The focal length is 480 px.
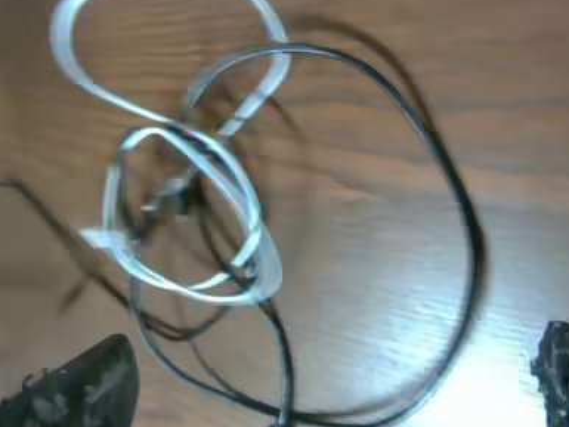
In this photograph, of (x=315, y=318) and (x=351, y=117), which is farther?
(x=315, y=318)

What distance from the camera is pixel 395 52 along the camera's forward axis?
233 mm

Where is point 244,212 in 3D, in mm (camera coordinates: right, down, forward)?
(-24, -1, 306)

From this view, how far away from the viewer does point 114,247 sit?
0.391m

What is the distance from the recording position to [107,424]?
0.294ft

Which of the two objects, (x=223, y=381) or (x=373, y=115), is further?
(x=223, y=381)

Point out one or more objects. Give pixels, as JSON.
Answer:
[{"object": "white cable", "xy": [253, 240]}]

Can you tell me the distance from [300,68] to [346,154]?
55 millimetres

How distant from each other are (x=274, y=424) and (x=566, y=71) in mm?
266

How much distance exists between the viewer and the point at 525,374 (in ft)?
0.721

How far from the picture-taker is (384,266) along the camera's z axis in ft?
0.837

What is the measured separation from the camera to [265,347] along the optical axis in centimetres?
31.4

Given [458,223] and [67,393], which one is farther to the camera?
[458,223]

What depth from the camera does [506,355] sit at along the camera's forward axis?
0.735 ft

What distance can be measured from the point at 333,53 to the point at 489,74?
0.272 ft

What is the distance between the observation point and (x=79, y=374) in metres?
0.080

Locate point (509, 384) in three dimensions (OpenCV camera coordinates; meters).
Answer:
(0.109, 0.083, 0.225)

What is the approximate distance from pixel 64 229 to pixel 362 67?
307 mm
